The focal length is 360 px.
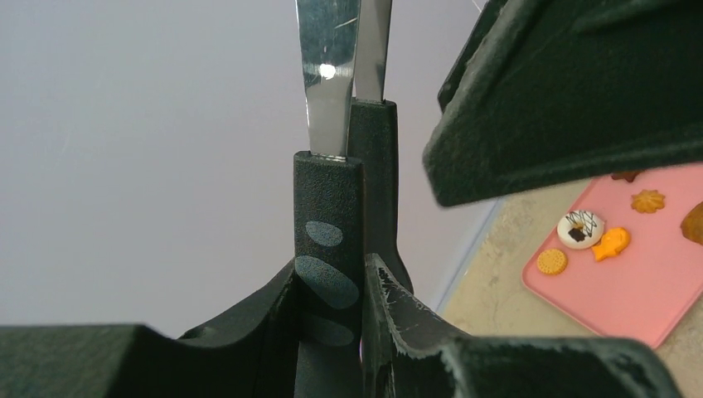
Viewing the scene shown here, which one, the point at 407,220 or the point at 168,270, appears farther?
the point at 407,220

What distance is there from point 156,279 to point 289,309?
1.684ft

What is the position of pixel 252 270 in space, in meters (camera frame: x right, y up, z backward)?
(-0.170, -0.111, -0.579)

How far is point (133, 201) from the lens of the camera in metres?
0.49

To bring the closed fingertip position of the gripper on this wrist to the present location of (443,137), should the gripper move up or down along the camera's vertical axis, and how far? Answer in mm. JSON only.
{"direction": "up", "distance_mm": 37}

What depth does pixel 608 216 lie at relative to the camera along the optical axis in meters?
0.58

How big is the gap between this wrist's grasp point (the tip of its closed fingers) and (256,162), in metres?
0.45

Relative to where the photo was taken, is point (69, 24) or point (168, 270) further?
point (168, 270)

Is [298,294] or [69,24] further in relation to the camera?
[69,24]

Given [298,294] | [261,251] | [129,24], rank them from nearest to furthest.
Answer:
[298,294], [129,24], [261,251]

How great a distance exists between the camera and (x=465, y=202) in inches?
2.62

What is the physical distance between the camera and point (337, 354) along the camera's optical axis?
0.395ft

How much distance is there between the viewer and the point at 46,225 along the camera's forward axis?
441mm

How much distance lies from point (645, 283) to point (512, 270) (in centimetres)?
20.3

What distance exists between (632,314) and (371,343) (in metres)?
0.56

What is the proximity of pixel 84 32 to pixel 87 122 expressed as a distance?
10.7 cm

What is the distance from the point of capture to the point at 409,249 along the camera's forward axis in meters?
0.72

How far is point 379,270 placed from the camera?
120mm

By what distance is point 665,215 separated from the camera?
0.53 metres

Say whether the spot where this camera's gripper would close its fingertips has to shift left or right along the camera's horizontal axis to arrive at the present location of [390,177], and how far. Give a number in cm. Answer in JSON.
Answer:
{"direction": "right", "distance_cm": 2.0}

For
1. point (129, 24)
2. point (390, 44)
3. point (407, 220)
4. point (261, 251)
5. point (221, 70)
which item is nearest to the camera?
point (129, 24)

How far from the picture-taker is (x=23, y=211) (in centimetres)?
42.6

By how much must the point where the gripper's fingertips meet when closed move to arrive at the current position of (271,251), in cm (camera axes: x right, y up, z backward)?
(-13.4, -5.6, -44.2)

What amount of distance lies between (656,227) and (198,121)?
695 mm

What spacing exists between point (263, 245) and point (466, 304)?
1.331 ft

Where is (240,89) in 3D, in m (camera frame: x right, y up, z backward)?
(-0.175, 0.169, -0.535)

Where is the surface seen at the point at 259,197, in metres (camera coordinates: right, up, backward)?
(-0.155, 0.007, -0.569)
